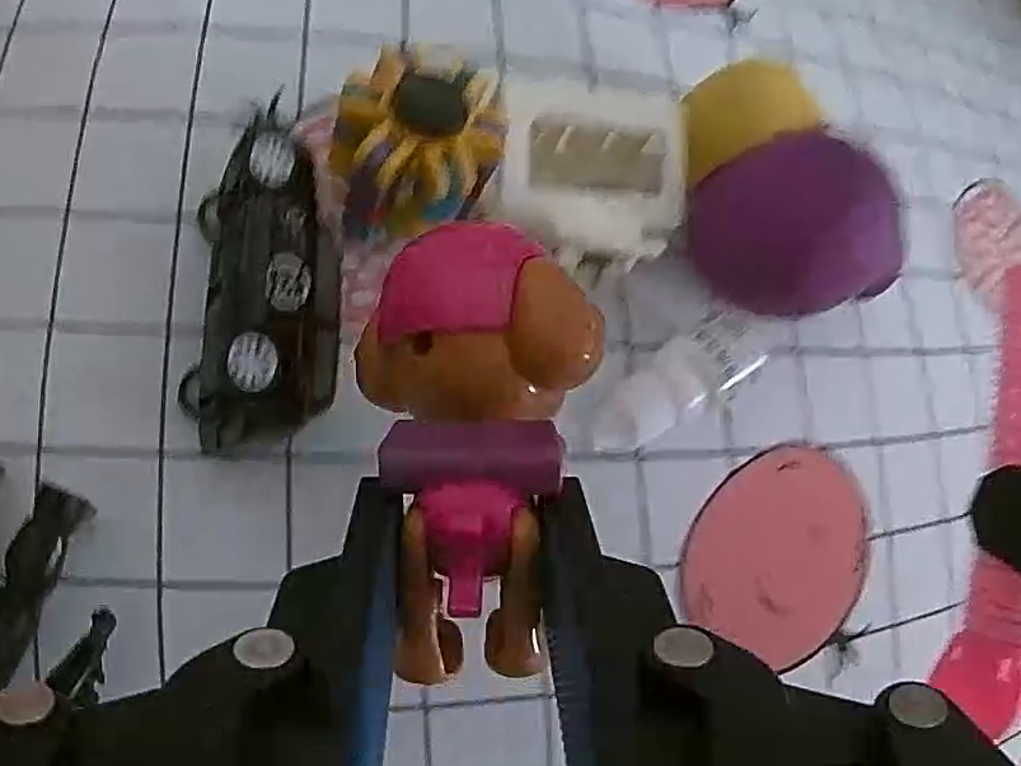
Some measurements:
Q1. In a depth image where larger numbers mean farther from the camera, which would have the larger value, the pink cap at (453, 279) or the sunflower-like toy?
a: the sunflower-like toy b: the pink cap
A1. a

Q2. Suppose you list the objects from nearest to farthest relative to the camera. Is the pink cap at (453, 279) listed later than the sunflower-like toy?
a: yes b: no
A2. b

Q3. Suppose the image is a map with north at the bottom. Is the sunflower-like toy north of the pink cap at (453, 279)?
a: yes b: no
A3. b

